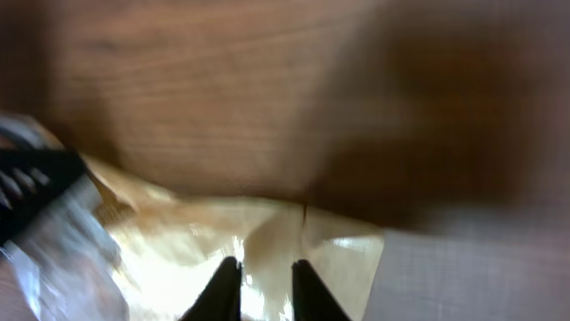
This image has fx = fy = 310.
**Question:** Which is farther from the spot the photo was taken from, the spot at pixel column 47, row 130 or the spot at pixel column 305, row 250? Answer in a sentence.
**Answer:** The spot at pixel column 47, row 130 is deeper.

**Question:** Is the spot at pixel column 33, row 32 less than 10 in away from where the picture was taken? Yes or no?
**Answer:** yes

**Question:** I'd like the distance from the camera to the spot at pixel column 400, row 152. I need it in inches. Tell me briefly.
**Answer:** Somewhere near 3.7 in.

**Question:** Compute the depth of the spot at pixel column 261, row 294 in camera coordinates. I need it in inches. Answer in a sentence.
**Answer:** It's roughly 5.1 in from the lens.

**Question:** Please compute the straight-line distance between the spot at pixel column 47, row 130 and the spot at pixel column 121, row 77. I need it in inches. Tell me briefly.
**Answer:** Somewhere around 3.0 in.

